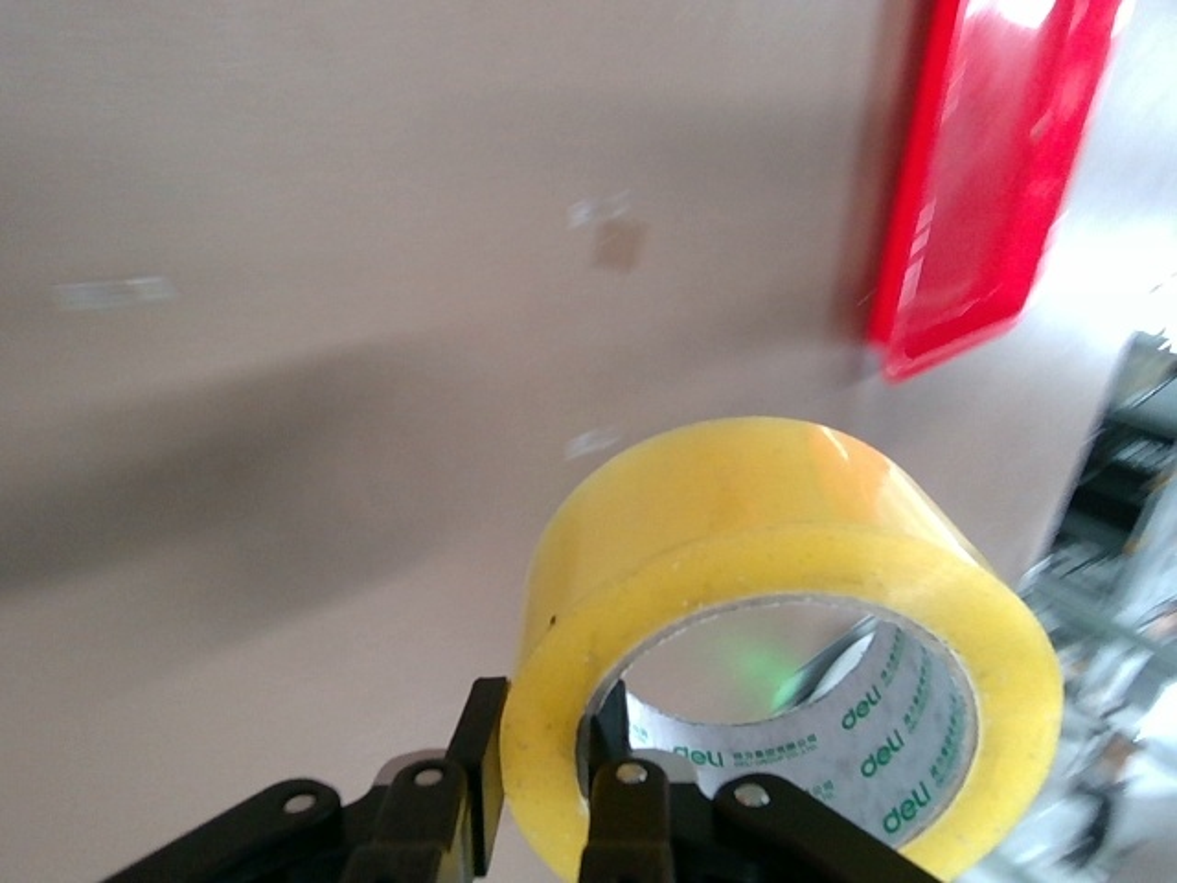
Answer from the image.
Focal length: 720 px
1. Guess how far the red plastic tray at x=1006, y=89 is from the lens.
22.1 in
